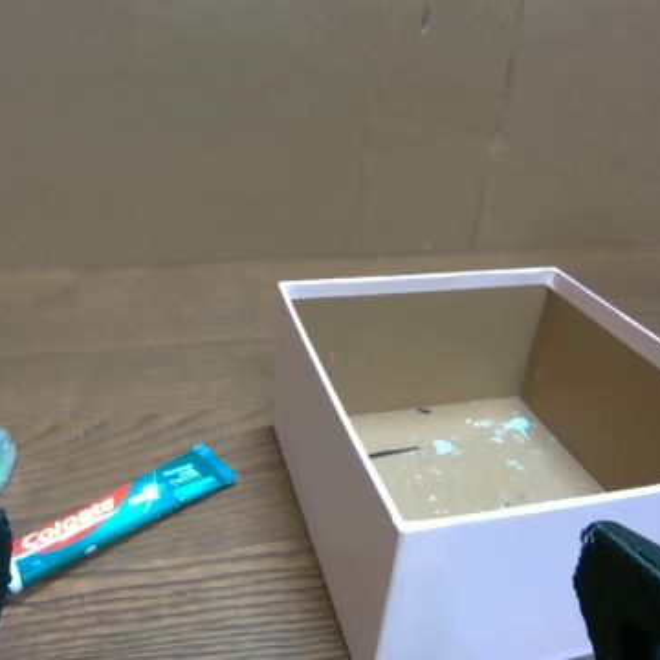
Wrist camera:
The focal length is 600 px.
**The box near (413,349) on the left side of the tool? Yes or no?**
no

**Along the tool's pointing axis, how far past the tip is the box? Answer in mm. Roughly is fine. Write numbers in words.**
two hundred seventy-five millimetres

